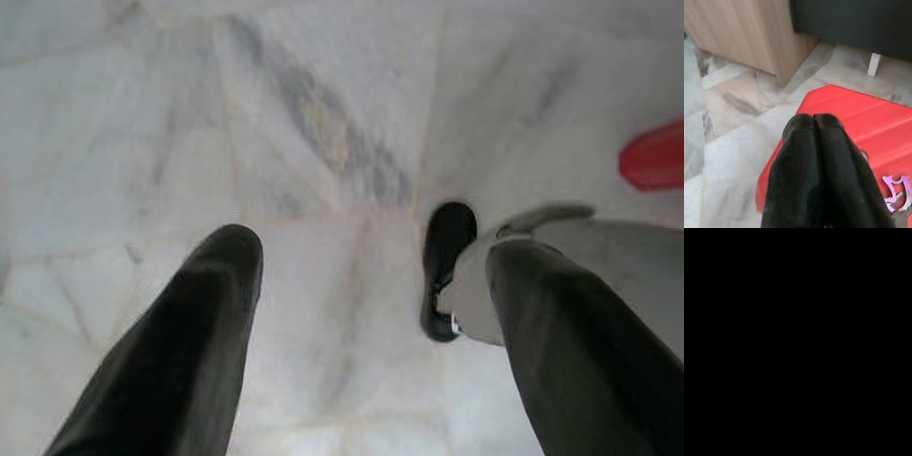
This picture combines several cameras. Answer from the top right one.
How much farther from the camera is the spot at pixel (722, 135) than the red stool seen at (903, 138)? My estimate is 22.2 in.
how about the spot at pixel (792, 102), is it farther than 20 in from the camera
Write 1 for yes and 0 for no. 1
In this picture, how far from the camera is the spot at pixel (735, 219)? The depth is 26.9 in.
How far do you reckon the spot at pixel (854, 91) is from the red stool seen at (903, 138)? I get 4.9 in.
What distance is the spot at pixel (726, 68) from the camera at? The depth is 43.4 in.
I want the one farther from the camera, the spot at pixel (684, 93) or the spot at pixel (854, 91). It's the spot at pixel (684, 93).
Determine whether the spot at pixel (734, 168) is located at a distance greater than 15 in from the camera. Write 1 for yes and 0 for no. 1
